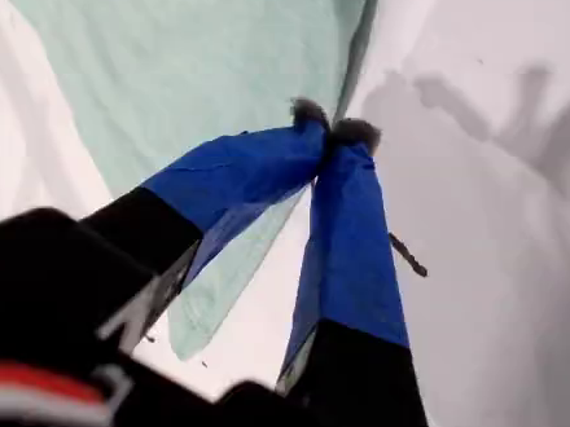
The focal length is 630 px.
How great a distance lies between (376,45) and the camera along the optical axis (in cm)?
19.9

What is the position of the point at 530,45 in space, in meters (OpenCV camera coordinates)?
(0.064, -0.044, 0.163)

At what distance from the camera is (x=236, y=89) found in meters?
0.245

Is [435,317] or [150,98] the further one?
[150,98]

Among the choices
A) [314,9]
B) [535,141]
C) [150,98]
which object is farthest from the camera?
[150,98]

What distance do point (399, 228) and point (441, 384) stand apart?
0.051m

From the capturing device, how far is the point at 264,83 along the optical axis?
0.763ft

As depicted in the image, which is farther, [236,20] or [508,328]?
[236,20]

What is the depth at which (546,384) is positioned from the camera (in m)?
0.173

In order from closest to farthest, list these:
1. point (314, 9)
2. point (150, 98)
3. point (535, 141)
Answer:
point (535, 141)
point (314, 9)
point (150, 98)

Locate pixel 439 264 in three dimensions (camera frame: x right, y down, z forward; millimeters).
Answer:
(47, 16, 193)

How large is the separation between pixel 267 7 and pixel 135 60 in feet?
0.308

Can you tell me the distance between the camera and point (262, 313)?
0.260m

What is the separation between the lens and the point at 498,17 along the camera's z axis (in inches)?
6.63

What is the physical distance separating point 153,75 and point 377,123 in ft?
0.412

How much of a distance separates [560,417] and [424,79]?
103 mm

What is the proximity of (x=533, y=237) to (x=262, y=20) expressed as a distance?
0.122 meters

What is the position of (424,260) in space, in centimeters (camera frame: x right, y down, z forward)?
(4.4, 1.5, 19.7)

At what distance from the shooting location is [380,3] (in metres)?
0.196

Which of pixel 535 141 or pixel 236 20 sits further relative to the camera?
pixel 236 20

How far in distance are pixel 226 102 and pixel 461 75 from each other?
103 mm

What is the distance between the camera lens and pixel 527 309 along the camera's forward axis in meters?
0.174

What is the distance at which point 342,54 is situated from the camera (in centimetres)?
20.4
